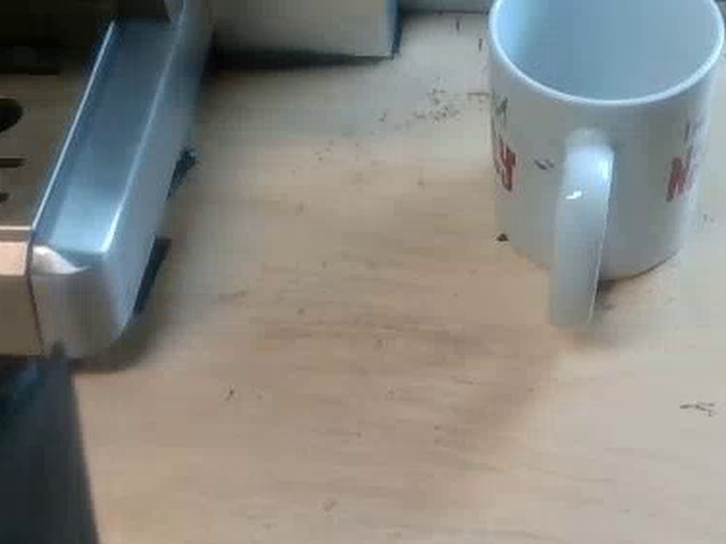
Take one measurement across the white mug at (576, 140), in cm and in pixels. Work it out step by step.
Physical span ≈ 7.5 cm
Edges: (491, 140), (701, 140)
Span in pixels = 701 - 491 = 210 px
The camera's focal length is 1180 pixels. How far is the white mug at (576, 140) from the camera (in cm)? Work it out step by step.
Distance = focal length × physical span / span in pixels = 1180 × 7.5 / 210 = 42.1 cm
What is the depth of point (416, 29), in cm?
55.4
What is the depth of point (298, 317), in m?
0.443
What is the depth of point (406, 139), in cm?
50.5
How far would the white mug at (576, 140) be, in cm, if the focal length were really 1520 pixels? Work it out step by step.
Distance = focal length × physical span / span in pixels = 1520 × 7.5 / 210 = 54.3 cm
